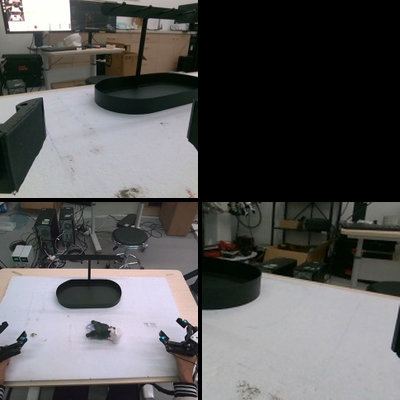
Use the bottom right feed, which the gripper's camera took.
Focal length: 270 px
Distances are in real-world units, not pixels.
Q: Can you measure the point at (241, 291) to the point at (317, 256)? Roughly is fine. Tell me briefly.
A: 257 cm
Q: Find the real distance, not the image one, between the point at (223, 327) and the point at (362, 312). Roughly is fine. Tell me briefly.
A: Estimated: 18 cm.
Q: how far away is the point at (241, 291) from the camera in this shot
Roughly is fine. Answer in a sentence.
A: It's 34 cm away.
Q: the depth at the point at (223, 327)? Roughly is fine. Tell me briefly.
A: Depth: 28 cm.
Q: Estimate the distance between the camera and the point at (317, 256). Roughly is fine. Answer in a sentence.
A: It's 286 cm away.
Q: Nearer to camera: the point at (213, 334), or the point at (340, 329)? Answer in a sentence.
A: I'd say the point at (213, 334).
